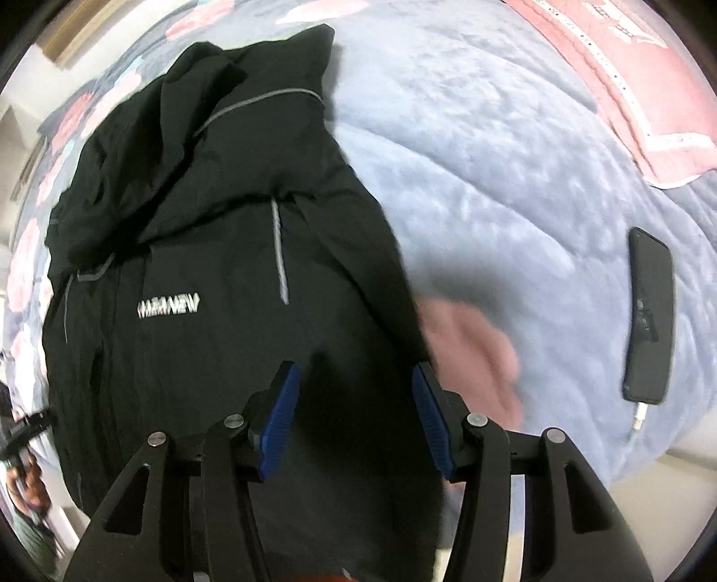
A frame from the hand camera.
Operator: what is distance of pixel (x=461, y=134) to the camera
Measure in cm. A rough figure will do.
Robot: About 19 cm
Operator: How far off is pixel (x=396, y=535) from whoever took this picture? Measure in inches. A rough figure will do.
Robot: About 5 in
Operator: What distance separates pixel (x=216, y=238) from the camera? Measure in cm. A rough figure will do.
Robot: About 18 cm
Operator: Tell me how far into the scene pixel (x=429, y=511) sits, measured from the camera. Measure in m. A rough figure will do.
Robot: About 0.14 m
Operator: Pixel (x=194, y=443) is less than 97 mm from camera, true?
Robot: Yes
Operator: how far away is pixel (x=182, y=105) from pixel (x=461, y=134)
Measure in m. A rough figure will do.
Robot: About 0.25 m
